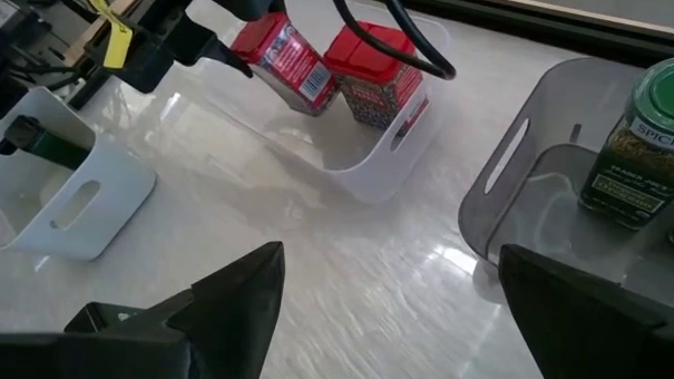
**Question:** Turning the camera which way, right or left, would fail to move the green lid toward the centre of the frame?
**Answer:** left

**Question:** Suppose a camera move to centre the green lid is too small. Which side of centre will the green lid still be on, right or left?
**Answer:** right

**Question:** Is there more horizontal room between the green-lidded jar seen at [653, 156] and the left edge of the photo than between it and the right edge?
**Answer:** yes

